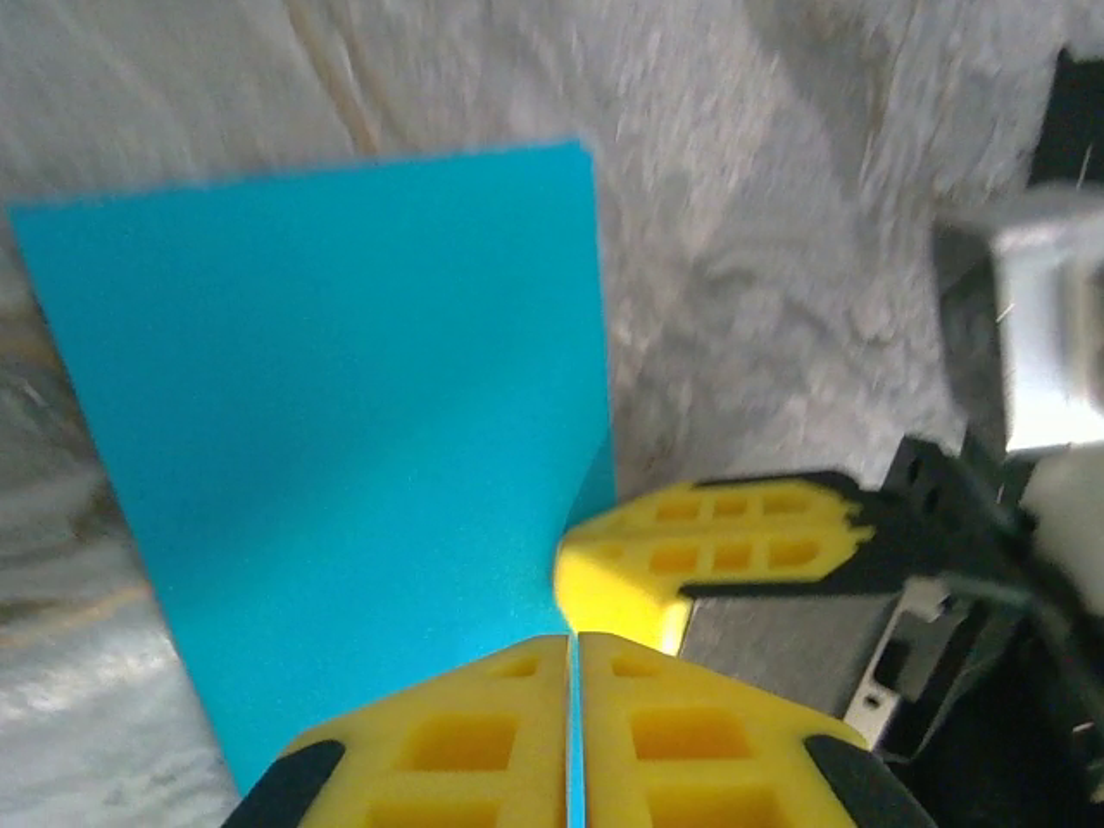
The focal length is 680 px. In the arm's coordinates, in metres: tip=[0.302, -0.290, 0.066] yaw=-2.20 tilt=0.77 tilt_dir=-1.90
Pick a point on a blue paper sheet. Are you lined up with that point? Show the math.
Blue paper sheet: pixel (338, 370)
Where the gripper would land if lowered vertically: (393, 554)
Offset right in the picture ≈ -0.009 m
Offset up in the picture ≈ 0.036 m
Picture right, in the arm's axes = (cos(yaw), sin(yaw)) = (cos(-2.20), sin(-2.20)) = (-0.589, -0.808)
Picture up, in the arm's axes = (-sin(yaw), cos(yaw)) = (0.808, -0.589)
Move = offset right × picture right + offset up × picture up = -0.009 × (-0.589, -0.808) + 0.036 × (0.808, -0.589) = (0.034, -0.014) m
Goal = tip + move = (0.302, -0.290) + (0.034, -0.014) = (0.336, -0.304) m
Length of the move = √(0.034² + (-0.014)²) = 0.037 m
Lined up (within 0.02 m)? 0.037 ≥ 0.02, so no
